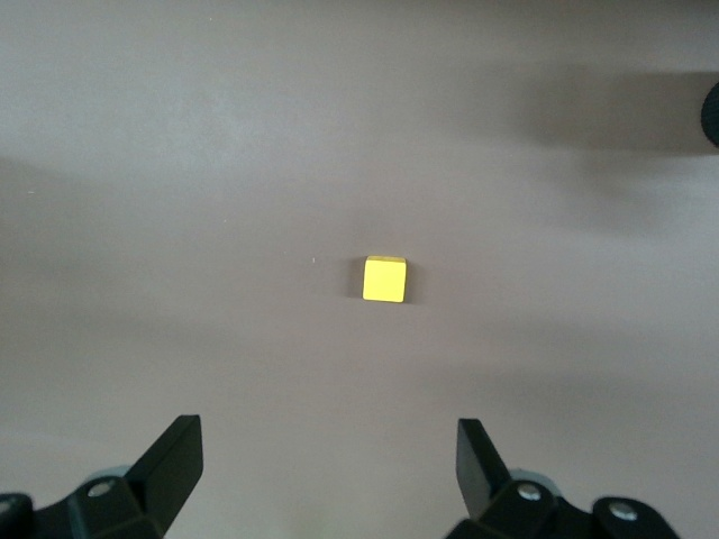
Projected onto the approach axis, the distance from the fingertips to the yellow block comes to 37.5cm.
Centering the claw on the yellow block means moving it 4.3cm right and 1.5cm up.
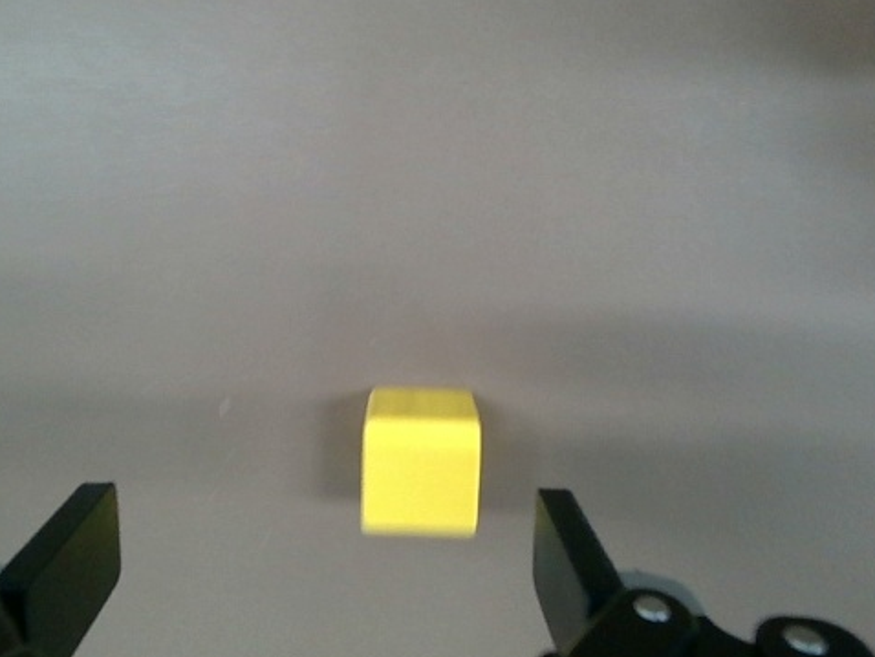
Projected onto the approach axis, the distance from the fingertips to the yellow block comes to 13.5cm.
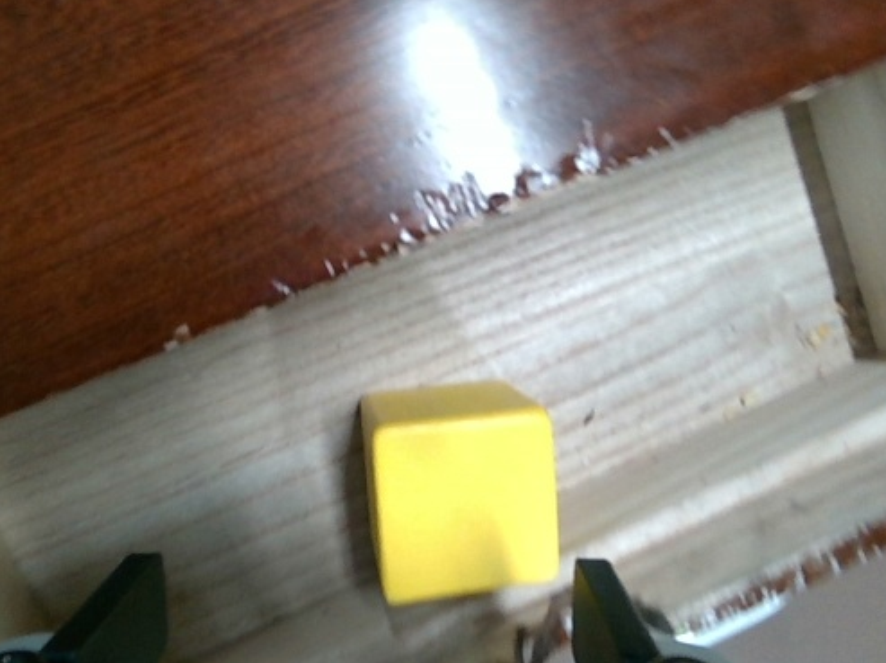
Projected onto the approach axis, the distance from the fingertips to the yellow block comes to 2.3cm.
